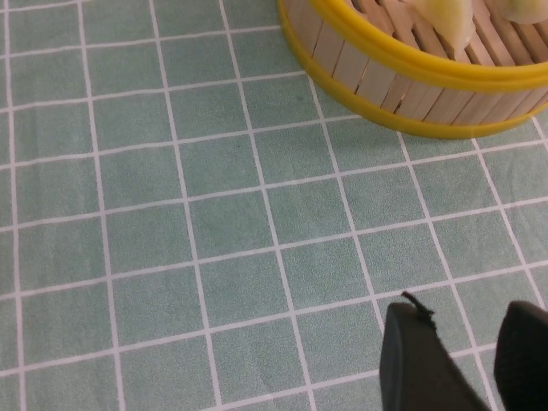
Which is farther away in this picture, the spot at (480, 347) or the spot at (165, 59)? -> The spot at (165, 59)
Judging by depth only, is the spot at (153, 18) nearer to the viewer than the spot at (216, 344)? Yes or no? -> No
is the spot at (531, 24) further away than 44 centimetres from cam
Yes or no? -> No
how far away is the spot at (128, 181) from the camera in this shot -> ~30.7 centimetres
